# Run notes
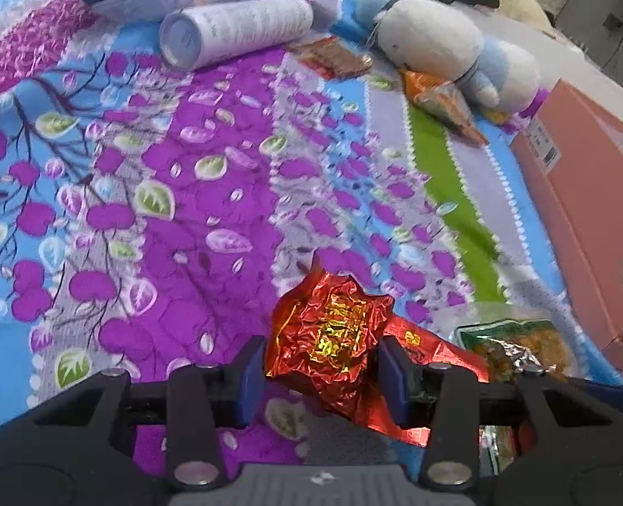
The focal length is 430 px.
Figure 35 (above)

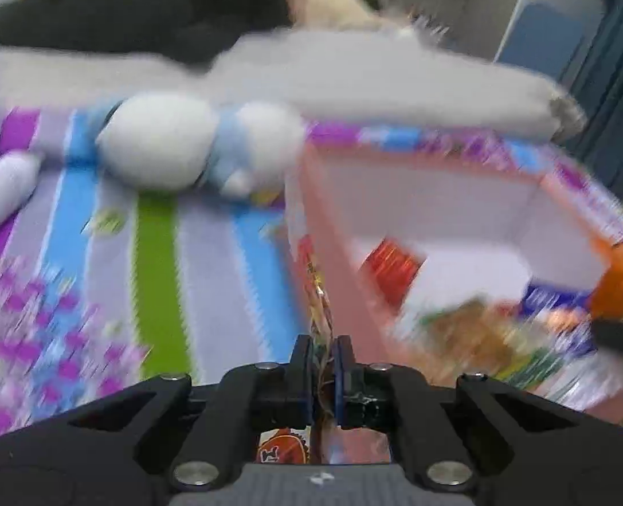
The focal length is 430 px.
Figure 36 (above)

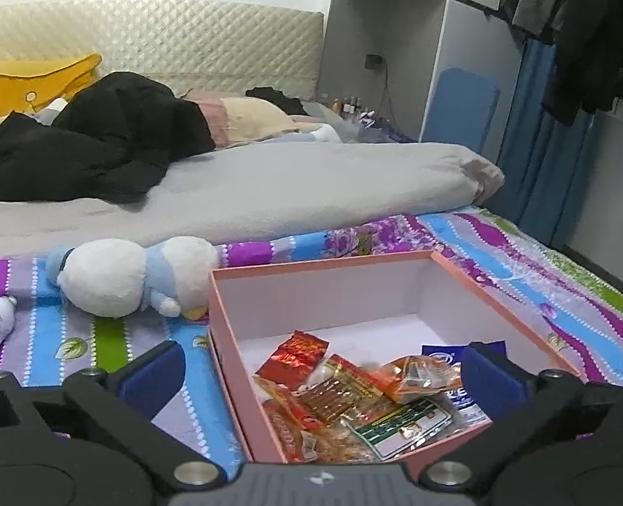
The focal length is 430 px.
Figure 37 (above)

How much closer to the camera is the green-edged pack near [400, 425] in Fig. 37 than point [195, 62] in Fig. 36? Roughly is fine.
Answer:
23 cm
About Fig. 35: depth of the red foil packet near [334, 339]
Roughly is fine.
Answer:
About 15 cm
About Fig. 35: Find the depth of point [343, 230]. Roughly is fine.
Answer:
About 27 cm
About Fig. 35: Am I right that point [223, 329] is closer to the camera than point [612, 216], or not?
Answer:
Yes
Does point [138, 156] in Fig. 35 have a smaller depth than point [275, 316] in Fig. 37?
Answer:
Yes
